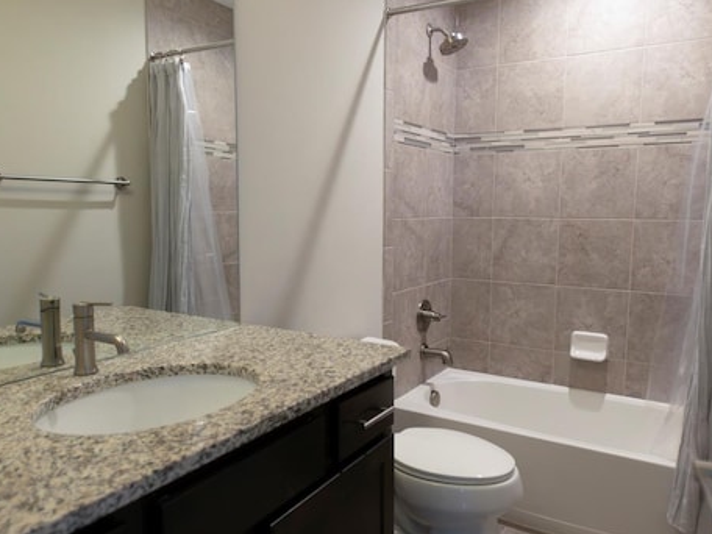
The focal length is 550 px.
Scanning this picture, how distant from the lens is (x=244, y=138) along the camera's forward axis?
1795 millimetres

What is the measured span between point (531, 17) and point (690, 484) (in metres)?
2.19

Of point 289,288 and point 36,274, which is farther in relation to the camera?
point 289,288

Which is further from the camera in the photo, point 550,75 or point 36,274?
point 550,75

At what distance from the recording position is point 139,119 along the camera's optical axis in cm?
142

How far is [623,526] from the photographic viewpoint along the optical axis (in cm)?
204

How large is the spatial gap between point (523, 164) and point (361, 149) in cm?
98

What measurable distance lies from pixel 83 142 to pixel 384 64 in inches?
56.4

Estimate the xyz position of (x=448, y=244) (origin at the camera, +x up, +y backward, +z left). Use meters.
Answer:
(0.12, -3.01, -0.52)

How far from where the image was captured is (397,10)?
229 cm

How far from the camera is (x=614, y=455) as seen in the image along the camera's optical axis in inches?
80.5

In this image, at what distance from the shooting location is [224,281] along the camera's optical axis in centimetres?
176

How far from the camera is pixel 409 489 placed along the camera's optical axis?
184 centimetres

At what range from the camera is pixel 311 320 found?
2125 millimetres

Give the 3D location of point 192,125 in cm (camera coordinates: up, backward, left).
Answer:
(41, -160, 47)

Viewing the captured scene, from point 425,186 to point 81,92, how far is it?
175cm

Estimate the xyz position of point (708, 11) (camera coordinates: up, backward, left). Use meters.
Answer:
(1.10, -2.30, -1.52)

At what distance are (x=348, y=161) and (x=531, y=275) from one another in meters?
1.21

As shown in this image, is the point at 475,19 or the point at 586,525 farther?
the point at 475,19

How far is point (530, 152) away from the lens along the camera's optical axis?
2760 millimetres

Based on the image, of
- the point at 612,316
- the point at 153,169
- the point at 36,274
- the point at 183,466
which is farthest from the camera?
the point at 612,316

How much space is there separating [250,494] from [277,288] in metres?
1.06

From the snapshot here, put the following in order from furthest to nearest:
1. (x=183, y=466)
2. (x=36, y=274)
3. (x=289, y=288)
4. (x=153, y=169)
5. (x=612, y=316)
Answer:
(x=612, y=316), (x=289, y=288), (x=153, y=169), (x=36, y=274), (x=183, y=466)
